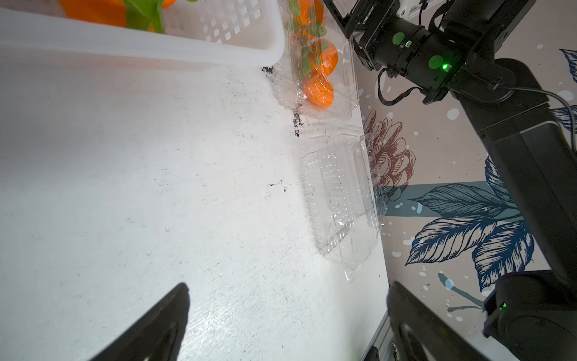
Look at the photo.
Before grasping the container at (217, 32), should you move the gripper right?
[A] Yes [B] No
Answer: B
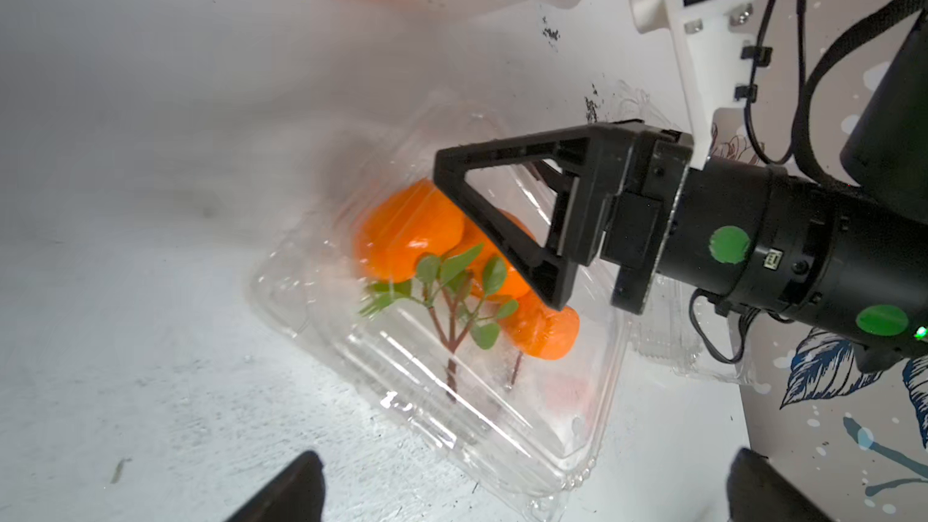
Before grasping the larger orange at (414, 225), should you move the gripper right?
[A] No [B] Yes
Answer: A
